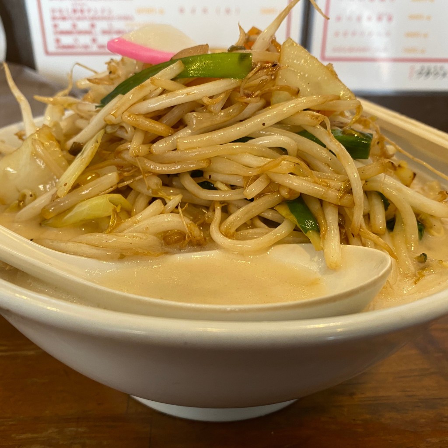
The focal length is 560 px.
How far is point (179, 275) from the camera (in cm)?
19.0
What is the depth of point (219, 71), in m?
0.21
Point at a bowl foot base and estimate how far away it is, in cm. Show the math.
Location: (215, 411)
Opposite edges: (132, 396), (295, 400)
Apparent size = √((295 − 132)² + (400 − 396)²) = 163 px
Real size ≈ 5.9 cm
Distance = focal length × real size ÷ apparent size = 560 × 5.9 ÷ 163 = 20.3 cm
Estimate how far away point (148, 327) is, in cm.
14.6
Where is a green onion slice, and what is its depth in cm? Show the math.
Location: (190, 70)
Opposite edges: (100, 100), (251, 57)
Apparent size = √((251 − 100)² + (100 − 57)²) = 157 px
Real size ≈ 5.8 cm
Distance = focal length × real size ÷ apparent size = 560 × 5.8 ÷ 157 = 20.7 cm
